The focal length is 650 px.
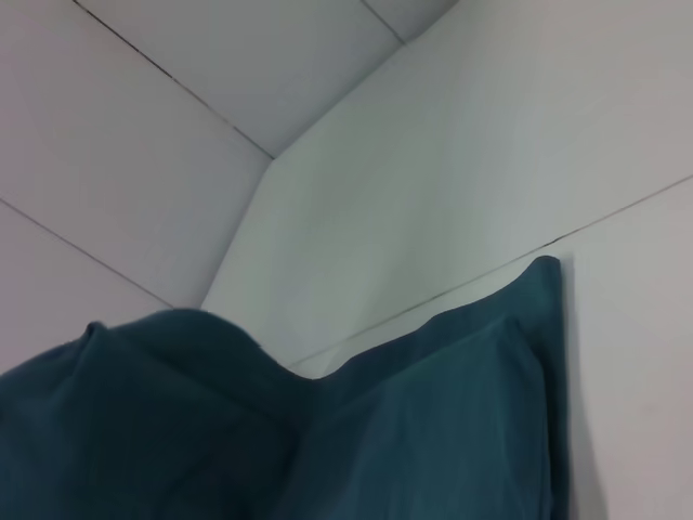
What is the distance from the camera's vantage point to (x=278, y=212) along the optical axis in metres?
1.080

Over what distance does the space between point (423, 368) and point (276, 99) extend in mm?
864

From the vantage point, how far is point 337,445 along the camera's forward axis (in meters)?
0.495

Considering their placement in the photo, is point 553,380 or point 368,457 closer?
point 553,380

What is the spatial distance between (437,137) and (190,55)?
0.629 metres

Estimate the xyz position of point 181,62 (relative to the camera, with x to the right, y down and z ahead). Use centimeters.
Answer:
(-31.2, -36.2, 119.6)

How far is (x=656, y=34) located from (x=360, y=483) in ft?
1.315

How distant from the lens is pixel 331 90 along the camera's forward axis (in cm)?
116.9

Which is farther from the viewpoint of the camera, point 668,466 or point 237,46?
point 237,46

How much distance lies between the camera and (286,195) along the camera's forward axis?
3.632 feet

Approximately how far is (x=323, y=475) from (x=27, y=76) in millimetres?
878

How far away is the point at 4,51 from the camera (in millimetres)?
1040

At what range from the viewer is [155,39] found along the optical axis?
116.7cm

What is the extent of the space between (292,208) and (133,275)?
0.291 metres

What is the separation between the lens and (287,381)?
54.1 centimetres

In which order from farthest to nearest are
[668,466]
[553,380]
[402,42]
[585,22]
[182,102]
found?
[182,102] → [402,42] → [585,22] → [553,380] → [668,466]

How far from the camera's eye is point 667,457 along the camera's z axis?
0.974 feet

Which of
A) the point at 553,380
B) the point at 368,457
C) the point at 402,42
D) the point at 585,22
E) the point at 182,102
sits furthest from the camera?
the point at 182,102

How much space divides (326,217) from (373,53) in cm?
35.8

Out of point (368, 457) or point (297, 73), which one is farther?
point (297, 73)

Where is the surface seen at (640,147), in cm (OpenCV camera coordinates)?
(19.2, -7.6, 44.2)

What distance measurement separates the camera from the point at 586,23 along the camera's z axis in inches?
24.09

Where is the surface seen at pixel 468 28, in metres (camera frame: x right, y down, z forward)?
(0.151, -0.307, 0.869)
